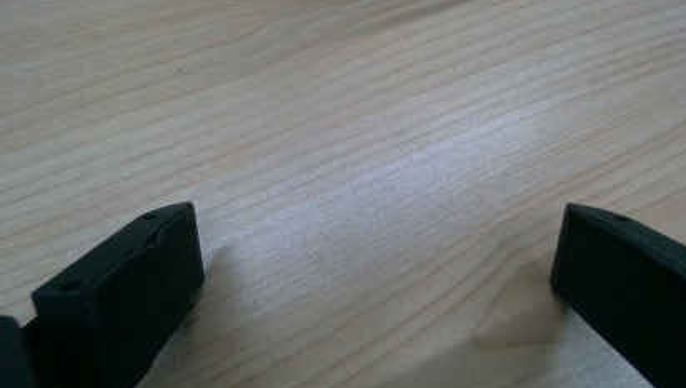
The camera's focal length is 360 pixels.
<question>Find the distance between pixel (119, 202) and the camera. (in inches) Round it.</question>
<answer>Pixel (119, 202) sits about 4 in away.</answer>
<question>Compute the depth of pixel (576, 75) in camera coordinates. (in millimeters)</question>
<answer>Roughly 133 mm from the viewpoint.</answer>
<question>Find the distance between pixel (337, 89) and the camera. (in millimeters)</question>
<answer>Somewhere near 127 mm.</answer>
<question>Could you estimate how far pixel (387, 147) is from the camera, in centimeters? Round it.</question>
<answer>Its depth is about 12 cm.</answer>
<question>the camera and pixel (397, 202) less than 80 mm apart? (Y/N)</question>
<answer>N</answer>
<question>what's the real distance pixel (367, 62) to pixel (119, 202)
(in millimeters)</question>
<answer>My estimate is 95 mm.</answer>
